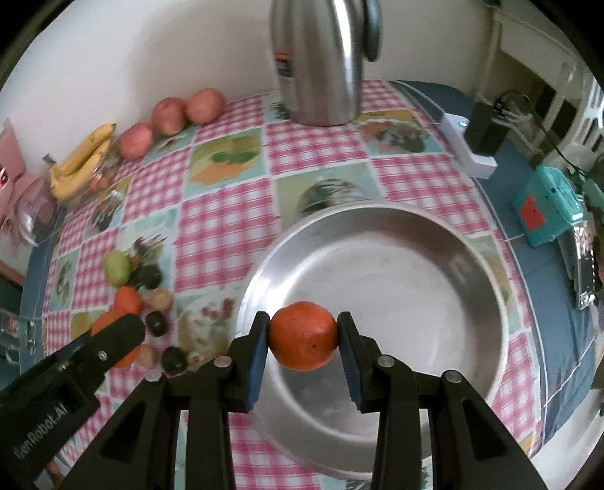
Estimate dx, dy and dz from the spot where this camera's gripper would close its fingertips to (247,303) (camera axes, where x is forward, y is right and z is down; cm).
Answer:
(4.5, -4.2, -0.2)

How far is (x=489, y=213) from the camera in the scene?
208mm

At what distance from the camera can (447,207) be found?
0.715 ft

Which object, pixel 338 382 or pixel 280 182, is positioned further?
pixel 280 182

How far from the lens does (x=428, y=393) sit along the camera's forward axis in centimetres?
6.3

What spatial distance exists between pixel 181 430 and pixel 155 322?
11.2cm

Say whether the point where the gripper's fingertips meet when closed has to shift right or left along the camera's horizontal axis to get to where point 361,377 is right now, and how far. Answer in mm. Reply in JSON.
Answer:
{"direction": "right", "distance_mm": 20}

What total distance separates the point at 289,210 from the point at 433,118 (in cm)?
29.6

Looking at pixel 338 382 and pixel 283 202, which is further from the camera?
pixel 283 202

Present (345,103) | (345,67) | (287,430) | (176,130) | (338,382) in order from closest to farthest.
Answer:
(287,430)
(338,382)
(345,67)
(345,103)
(176,130)

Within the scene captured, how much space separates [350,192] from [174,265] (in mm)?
209

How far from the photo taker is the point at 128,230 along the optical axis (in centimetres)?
26.4

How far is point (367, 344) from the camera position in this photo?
88mm

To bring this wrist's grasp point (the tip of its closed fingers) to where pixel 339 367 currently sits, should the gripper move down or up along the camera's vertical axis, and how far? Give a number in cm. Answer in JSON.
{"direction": "down", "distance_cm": 5.2}

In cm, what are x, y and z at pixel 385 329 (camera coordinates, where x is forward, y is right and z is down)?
(18.1, 7.2, 6.0)

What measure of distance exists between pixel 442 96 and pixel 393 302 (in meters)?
0.44

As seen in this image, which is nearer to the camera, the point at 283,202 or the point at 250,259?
the point at 250,259

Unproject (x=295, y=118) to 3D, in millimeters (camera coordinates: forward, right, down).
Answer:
(297, -8, -207)

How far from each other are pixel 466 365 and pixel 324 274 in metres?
0.16

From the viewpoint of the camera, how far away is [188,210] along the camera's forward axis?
0.26 meters

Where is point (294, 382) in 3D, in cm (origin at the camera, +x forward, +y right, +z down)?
(17.2, -0.6, 10.1)

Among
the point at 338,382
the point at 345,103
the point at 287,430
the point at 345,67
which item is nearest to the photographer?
the point at 287,430

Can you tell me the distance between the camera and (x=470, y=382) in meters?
0.14

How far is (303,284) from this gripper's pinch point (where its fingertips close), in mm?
75

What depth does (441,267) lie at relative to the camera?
188mm

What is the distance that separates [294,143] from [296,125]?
0.151ft

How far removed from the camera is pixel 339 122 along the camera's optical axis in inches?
11.29
